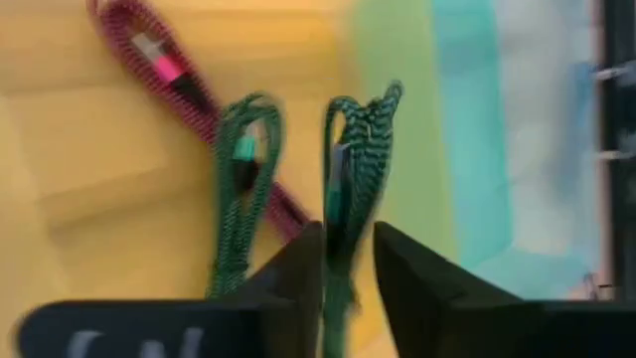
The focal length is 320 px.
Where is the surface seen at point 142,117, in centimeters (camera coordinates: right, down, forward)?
(-8.6, -3.1, 15.5)

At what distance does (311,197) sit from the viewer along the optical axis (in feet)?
0.679

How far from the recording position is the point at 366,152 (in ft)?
0.306

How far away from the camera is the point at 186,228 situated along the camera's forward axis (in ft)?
0.554

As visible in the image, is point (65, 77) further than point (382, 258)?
Yes

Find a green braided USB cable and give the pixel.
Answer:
[353, 149]

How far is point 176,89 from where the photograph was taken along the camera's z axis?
151 mm

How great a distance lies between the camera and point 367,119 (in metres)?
0.094

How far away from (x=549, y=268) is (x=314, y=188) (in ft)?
1.001

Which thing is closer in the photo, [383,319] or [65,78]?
[65,78]

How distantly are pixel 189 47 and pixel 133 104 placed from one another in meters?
0.041

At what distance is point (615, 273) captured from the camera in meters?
0.475

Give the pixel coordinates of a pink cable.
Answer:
(160, 64)

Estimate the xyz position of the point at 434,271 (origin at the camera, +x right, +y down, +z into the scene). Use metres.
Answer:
(0.025, 0.020, 0.070)

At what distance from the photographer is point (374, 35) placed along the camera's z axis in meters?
0.224

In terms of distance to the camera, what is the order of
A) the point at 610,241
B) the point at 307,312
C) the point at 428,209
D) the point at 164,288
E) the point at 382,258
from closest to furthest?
1. the point at 307,312
2. the point at 382,258
3. the point at 164,288
4. the point at 428,209
5. the point at 610,241

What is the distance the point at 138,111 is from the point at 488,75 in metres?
0.289

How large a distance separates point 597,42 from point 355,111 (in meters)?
0.497

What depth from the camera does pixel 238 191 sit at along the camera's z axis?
5.74 inches
